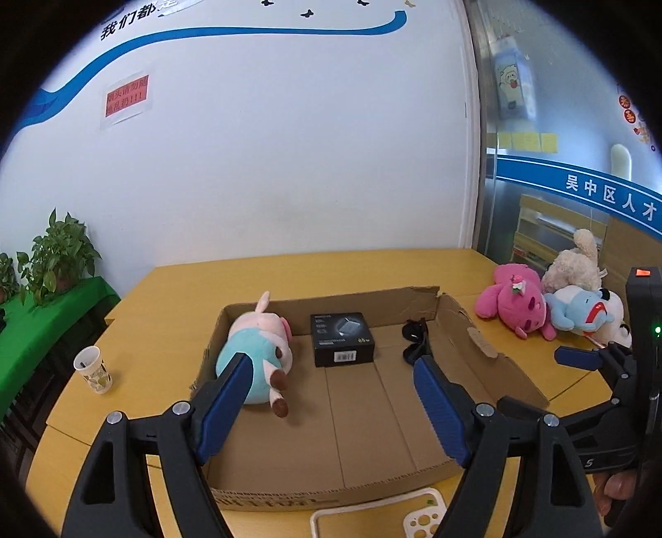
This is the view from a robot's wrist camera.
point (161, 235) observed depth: 80.4 cm
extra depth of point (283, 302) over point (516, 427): 39.6 cm
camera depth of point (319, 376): 39.0 cm
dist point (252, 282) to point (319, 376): 41.9 cm
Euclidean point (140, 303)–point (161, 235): 33.7 cm
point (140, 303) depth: 59.4 cm
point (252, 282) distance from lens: 71.5 cm
